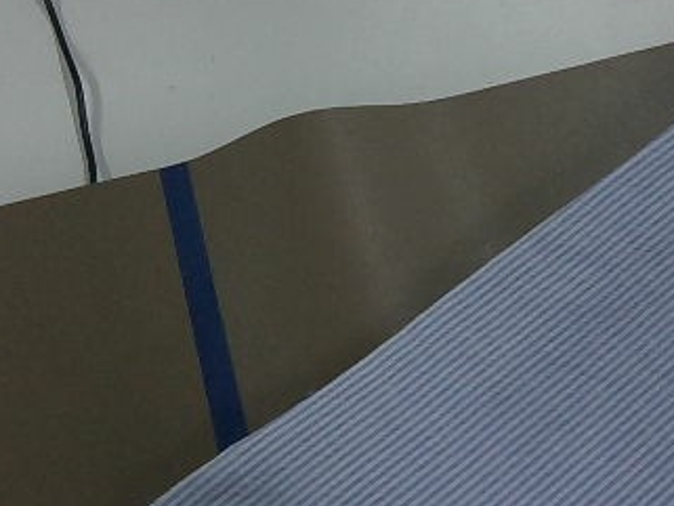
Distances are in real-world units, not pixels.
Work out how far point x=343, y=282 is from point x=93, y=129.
21.9cm
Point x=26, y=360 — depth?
31.7cm
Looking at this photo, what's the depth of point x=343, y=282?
32.4cm
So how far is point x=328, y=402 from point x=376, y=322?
3.9cm
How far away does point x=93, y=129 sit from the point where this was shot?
49.0cm
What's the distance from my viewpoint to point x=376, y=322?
31.7cm
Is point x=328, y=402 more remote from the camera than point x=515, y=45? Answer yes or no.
no
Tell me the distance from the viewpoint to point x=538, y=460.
28.8cm
